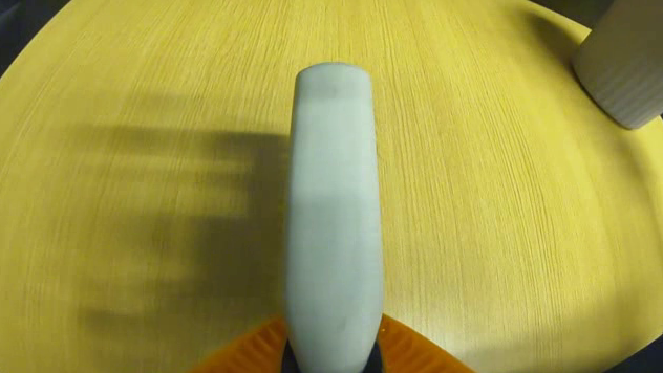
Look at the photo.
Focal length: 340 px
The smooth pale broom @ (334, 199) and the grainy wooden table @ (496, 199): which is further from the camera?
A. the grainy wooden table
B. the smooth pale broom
A
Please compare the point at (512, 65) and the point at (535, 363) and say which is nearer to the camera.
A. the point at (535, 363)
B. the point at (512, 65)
A
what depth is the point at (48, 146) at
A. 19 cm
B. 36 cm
A
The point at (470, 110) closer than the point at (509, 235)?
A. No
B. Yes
A
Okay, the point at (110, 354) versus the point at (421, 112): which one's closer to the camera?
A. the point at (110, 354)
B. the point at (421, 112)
A
